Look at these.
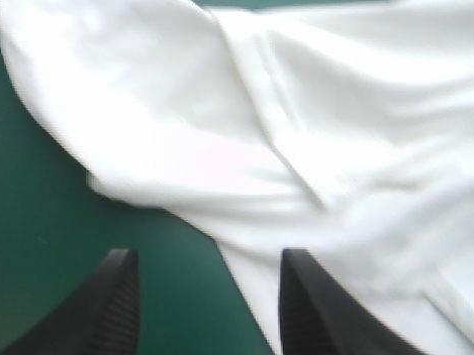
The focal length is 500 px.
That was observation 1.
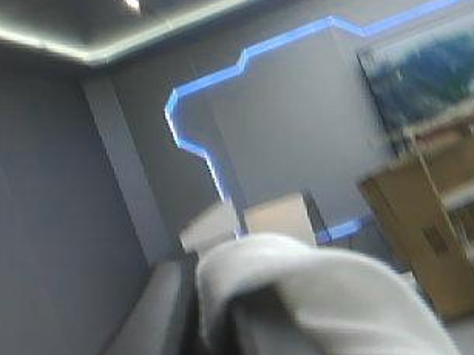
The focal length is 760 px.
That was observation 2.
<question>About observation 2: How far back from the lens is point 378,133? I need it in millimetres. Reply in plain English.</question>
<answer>The z-distance from the camera to point 378,133 is 5755 millimeters.</answer>
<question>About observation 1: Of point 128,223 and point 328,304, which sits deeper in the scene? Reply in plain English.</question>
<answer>Comparing point 128,223 with point 328,304, the object at greater depth is point 128,223.</answer>
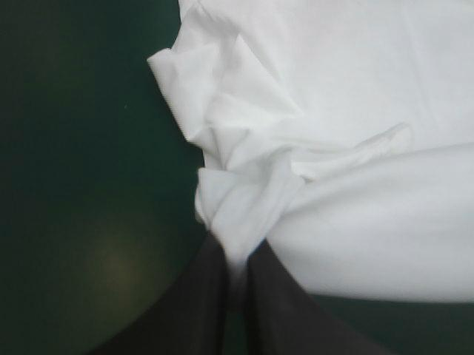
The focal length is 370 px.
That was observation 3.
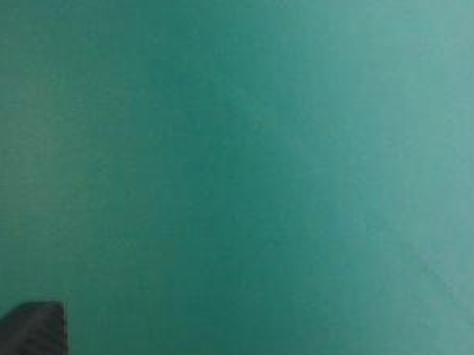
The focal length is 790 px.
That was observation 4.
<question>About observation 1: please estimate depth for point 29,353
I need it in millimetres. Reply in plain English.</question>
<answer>The camera's distance to point 29,353 comes out to 74 millimeters.</answer>
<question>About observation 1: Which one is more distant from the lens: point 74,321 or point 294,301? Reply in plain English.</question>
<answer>Between point 74,321 and point 294,301, the greater distance from the camera belongs to point 294,301.</answer>
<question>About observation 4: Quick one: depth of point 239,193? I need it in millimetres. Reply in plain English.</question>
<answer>Point 239,193 appears at a camera distance of 249 millimeters.</answer>
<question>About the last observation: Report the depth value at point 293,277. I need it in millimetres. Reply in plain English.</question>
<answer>The camera is separated from point 293,277 by 237 millimeters.</answer>
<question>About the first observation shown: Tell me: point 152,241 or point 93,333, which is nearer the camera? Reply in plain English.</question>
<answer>Of point 152,241 and point 93,333, the camera is closer to point 93,333.</answer>
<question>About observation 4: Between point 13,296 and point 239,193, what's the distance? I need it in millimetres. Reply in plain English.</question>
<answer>The real-world distance between point 13,296 and point 239,193 is approximately 78 millimeters.</answer>
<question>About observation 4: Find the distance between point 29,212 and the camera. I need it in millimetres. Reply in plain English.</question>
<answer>The scene depth at point 29,212 is 265 millimeters.</answer>
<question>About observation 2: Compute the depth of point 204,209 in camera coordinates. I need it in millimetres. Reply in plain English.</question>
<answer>The distance from the camera to point 204,209 is 5909 millimeters.</answer>
